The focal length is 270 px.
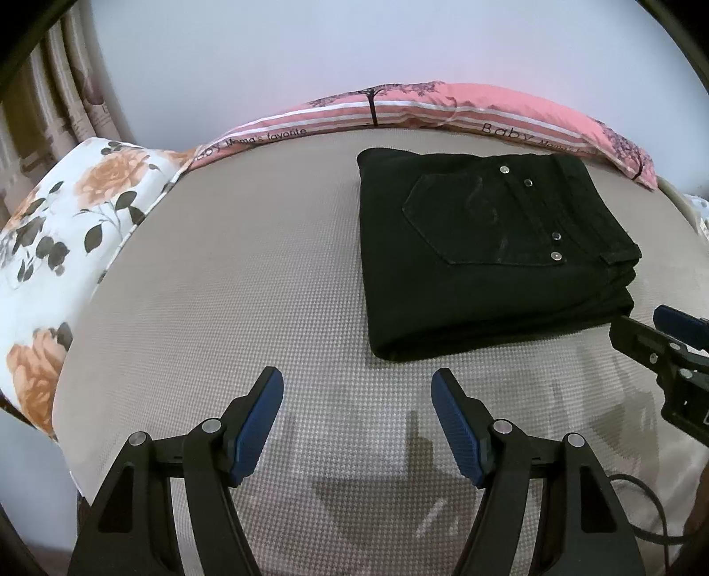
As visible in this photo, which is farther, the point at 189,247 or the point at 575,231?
the point at 189,247

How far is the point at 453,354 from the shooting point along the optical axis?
17.8 cm

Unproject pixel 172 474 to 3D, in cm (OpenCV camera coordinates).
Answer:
(-6.0, 5.8, 6.0)

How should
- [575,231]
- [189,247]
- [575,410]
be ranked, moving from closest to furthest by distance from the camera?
[575,410] < [575,231] < [189,247]

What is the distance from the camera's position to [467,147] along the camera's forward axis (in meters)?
0.350

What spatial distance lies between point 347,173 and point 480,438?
33.1 centimetres

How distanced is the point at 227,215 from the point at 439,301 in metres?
0.284

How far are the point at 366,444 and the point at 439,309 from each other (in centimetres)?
9.6

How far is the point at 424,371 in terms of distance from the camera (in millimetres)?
173

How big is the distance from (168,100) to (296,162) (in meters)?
0.605

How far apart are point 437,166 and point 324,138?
0.256 m

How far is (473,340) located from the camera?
0.182 meters

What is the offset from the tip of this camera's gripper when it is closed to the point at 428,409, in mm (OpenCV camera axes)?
(46, 35, 28)

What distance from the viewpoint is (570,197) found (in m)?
0.194

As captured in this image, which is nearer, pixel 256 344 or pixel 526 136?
pixel 256 344

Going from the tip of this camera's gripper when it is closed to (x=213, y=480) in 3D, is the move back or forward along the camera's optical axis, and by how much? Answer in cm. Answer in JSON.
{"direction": "back", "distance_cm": 7.9}

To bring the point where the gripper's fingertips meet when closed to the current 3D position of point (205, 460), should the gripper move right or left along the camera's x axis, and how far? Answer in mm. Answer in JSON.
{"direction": "left", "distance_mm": 42}

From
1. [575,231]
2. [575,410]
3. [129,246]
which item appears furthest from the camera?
[129,246]

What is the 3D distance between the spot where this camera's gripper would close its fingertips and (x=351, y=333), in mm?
67

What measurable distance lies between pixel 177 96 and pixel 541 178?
2.869 feet

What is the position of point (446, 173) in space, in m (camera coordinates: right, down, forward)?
(0.088, -0.123, 0.237)

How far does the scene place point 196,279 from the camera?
0.253 metres

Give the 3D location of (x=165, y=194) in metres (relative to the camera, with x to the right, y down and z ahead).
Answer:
(-0.370, -0.203, 0.408)

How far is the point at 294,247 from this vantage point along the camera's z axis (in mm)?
257

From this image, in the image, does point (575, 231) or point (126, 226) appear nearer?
point (575, 231)

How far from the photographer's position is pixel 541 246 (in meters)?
0.185

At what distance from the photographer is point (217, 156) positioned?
44.0 cm
